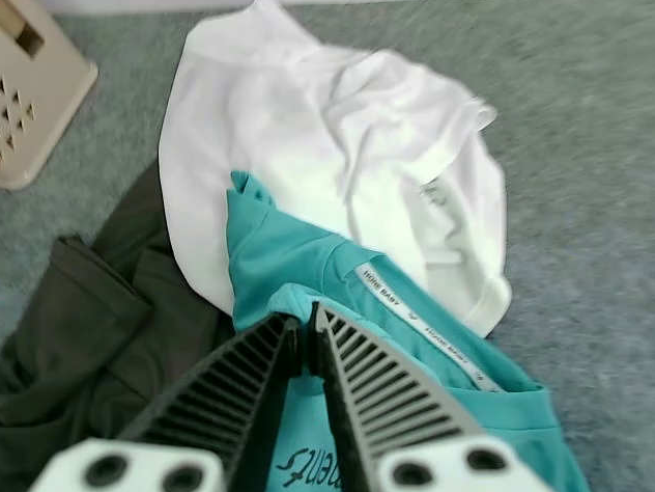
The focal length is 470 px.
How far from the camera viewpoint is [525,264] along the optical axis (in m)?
0.288

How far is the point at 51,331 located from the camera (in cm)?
28.7

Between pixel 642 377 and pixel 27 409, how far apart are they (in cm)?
35.0

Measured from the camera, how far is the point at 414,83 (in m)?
0.336

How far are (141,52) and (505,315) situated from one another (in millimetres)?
338

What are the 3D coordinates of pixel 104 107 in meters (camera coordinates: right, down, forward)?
(-0.173, -0.107, 0.362)

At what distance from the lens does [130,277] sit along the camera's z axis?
0.305 meters

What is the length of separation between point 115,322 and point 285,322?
20.4cm

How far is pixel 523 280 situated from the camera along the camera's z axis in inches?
11.22

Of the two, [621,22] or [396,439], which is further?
[621,22]

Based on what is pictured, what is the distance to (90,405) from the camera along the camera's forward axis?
28.1 cm

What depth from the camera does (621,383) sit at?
0.261 m

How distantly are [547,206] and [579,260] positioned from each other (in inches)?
1.50

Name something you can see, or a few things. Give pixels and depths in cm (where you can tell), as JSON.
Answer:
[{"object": "dark shirt", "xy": [80, 339], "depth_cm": 28.6}, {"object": "white shirt", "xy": [329, 141], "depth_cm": 32.3}, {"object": "beige perforated basket", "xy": [29, 90]}]

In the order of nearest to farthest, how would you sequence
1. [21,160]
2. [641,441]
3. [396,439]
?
[396,439]
[641,441]
[21,160]

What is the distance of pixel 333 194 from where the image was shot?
0.311 m

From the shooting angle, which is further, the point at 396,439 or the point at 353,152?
the point at 353,152

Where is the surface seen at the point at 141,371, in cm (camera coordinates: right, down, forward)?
(-11.1, 7.4, 28.1)
